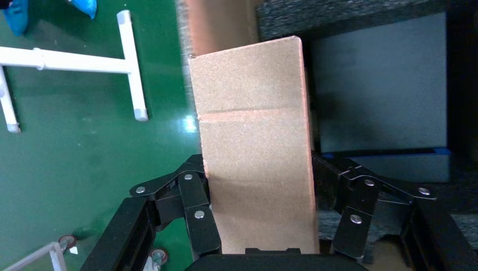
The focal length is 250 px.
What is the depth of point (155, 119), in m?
1.20
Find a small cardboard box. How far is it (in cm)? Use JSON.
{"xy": [253, 147], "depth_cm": 12.1}
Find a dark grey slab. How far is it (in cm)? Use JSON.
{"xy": [384, 84], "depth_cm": 32.9}
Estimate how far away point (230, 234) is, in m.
0.13
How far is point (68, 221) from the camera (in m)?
1.65
